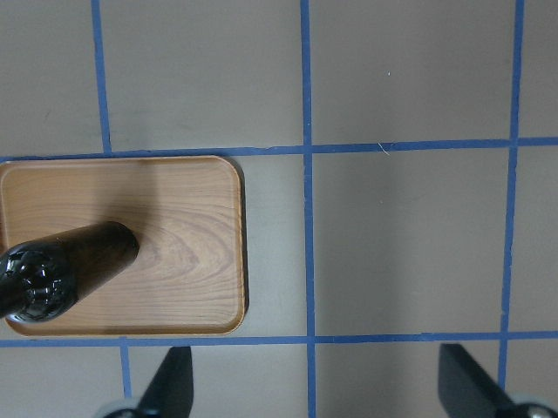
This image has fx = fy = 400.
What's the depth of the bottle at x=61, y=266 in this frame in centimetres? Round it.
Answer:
35
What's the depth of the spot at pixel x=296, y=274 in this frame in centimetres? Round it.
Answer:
50
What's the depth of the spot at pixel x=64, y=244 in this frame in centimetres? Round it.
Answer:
37
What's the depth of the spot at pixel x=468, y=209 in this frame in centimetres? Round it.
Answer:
49
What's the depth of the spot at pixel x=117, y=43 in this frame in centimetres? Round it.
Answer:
47
